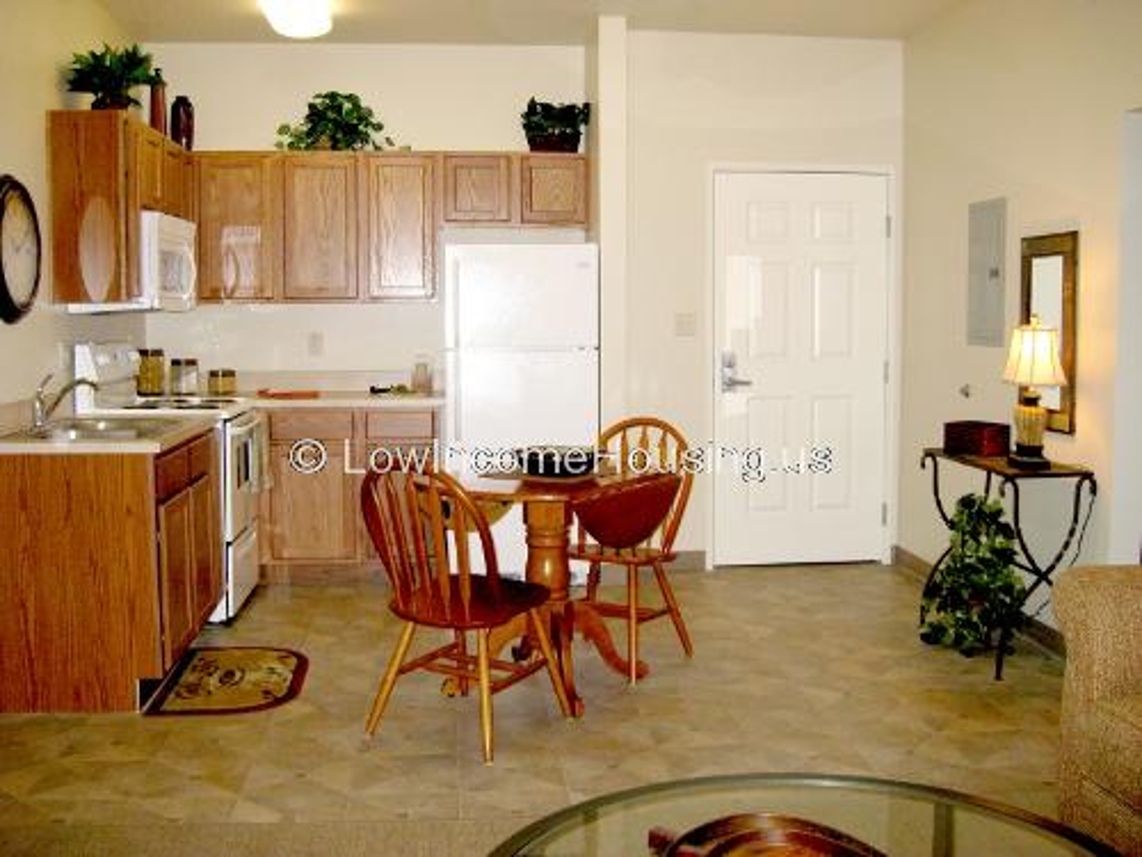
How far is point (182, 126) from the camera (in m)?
5.867
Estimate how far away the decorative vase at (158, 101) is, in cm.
554.7
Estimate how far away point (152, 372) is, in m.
5.699
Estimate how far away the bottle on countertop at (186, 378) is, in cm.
598.8
